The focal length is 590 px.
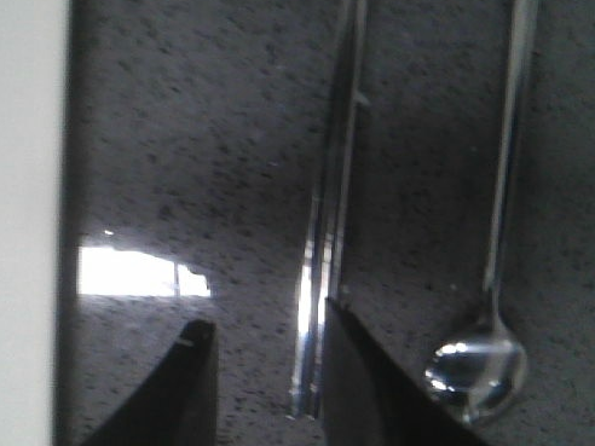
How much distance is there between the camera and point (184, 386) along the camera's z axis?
87 millimetres

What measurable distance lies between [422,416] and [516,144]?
15.8 centimetres

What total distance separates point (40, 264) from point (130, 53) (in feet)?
0.257

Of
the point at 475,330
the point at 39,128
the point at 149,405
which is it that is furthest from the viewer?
the point at 475,330

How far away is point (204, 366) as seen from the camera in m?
0.095

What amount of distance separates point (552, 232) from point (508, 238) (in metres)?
0.016

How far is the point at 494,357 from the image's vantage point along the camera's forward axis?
0.742 feet

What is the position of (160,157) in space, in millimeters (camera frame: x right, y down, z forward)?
(-48, -23, 203)

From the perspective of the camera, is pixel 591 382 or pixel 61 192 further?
pixel 591 382

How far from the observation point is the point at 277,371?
0.219 m

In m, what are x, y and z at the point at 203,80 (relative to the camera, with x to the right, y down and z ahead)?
(-0.032, -0.049, 0.201)

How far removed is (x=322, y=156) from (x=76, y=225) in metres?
0.089

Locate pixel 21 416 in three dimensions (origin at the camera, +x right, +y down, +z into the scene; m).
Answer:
(-0.098, 0.068, 0.209)

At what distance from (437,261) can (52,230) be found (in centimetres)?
13.6

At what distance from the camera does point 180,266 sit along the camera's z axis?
210mm

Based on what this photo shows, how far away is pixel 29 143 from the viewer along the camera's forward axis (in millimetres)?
196

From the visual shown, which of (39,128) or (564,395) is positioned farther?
(564,395)

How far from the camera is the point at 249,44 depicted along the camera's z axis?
20.1 cm

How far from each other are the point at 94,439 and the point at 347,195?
149 mm

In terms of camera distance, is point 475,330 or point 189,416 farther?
point 475,330

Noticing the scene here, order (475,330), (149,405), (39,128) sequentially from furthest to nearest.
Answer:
(475,330) > (39,128) > (149,405)

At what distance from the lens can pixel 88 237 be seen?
204 millimetres

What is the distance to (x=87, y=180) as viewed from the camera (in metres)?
0.202
